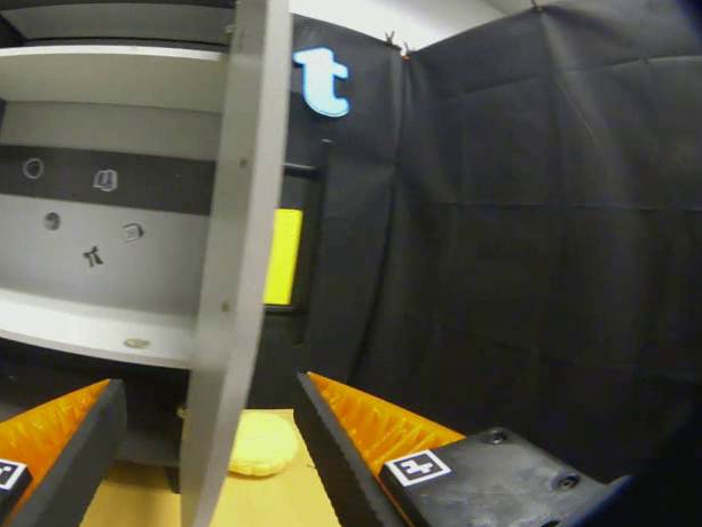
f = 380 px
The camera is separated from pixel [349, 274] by 1.219 meters.
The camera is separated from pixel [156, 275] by 0.608 meters.
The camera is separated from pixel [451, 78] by 1.091 meters.
